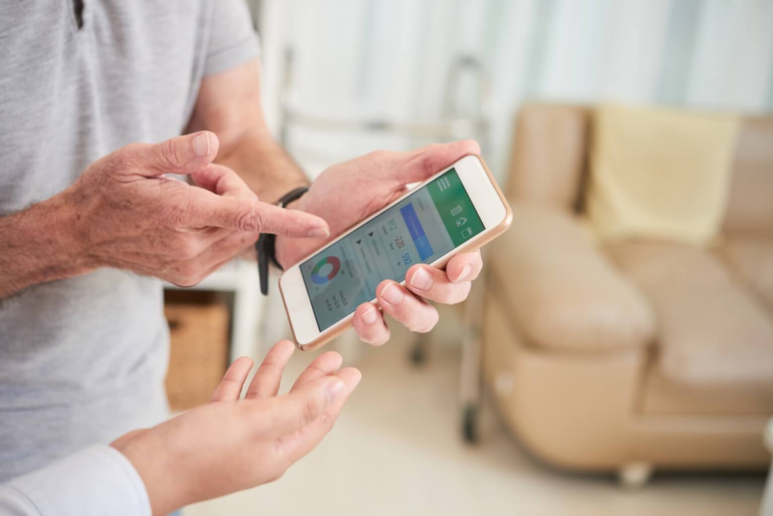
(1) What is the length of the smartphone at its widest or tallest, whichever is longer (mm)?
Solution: about 134 mm
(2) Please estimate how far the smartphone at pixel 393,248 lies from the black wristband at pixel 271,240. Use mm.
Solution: about 76 mm
